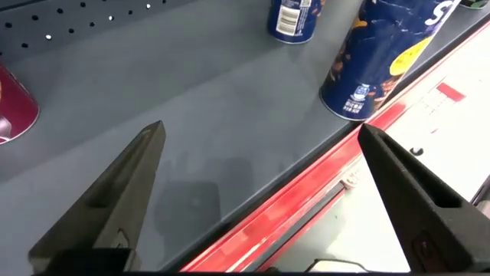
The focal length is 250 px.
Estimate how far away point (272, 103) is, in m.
0.280
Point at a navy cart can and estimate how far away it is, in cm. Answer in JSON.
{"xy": [396, 25], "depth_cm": 18.9}
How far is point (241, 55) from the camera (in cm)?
32.5
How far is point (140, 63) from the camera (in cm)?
30.4
